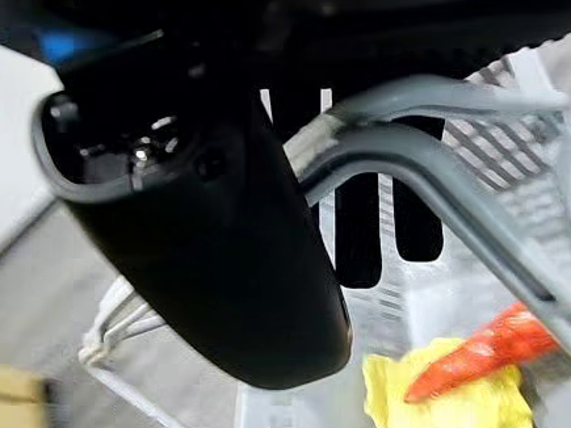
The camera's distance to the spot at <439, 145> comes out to 8 cm.
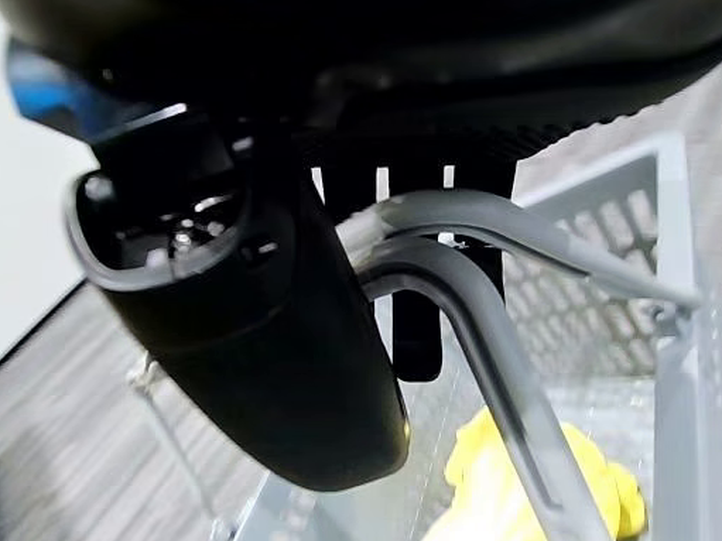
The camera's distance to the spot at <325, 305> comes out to 6 cm.
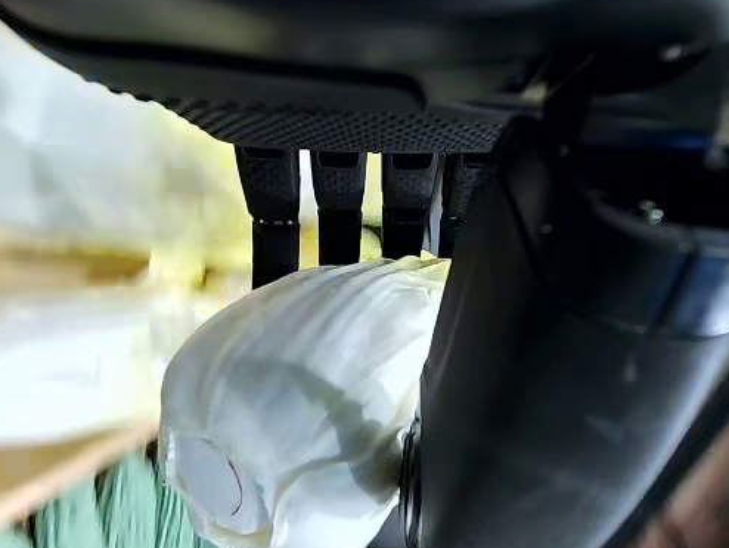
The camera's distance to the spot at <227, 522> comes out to 9 cm.
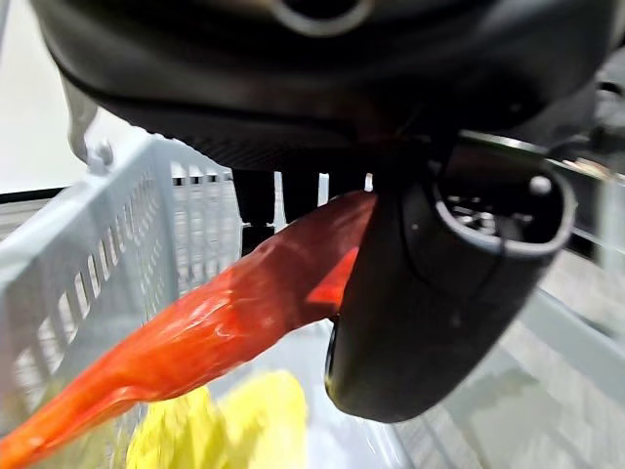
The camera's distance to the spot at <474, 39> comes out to 4 cm.
